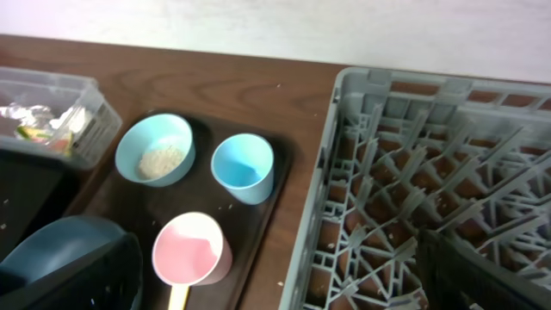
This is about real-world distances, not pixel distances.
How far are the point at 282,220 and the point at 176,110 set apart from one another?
29.0 centimetres

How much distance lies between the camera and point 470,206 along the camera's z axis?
0.947ft

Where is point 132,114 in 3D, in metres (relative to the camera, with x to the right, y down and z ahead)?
(-0.268, -0.075, 0.531)

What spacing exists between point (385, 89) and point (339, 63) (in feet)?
0.528

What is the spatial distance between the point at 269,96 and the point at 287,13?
141 millimetres

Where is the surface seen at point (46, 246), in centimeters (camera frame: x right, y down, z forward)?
(-29.6, 12.2, 36.2)

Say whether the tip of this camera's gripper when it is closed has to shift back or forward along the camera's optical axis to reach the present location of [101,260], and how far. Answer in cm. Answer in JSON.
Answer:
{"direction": "back", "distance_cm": 2.1}

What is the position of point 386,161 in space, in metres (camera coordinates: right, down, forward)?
(0.161, 0.011, 0.395)

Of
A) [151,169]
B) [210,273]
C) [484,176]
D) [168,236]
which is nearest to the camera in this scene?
[210,273]

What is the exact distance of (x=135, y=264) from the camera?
0.092 m

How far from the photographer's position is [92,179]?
1.502 ft

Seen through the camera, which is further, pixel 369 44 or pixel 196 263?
pixel 369 44

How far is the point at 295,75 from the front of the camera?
1.731ft

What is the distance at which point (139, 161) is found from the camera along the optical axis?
1.492 ft

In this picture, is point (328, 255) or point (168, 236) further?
point (328, 255)

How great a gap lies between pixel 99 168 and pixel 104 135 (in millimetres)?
57

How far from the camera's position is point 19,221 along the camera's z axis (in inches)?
17.14

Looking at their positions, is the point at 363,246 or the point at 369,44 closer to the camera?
the point at 363,246

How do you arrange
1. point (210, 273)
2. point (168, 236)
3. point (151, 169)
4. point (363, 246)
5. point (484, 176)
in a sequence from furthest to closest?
1. point (151, 169)
2. point (484, 176)
3. point (363, 246)
4. point (168, 236)
5. point (210, 273)

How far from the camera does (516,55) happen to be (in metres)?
0.423

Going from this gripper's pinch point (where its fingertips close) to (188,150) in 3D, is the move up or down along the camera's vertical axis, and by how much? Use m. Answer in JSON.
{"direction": "up", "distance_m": 0.040}

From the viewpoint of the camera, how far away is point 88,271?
0.228 feet

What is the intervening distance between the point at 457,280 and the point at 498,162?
388mm

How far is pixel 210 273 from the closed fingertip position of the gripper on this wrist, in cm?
21.7

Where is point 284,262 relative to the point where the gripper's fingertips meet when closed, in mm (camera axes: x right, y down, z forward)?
(15, 105, 263)

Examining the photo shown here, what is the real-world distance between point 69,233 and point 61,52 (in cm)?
52.5

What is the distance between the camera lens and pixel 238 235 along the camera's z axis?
1.249ft
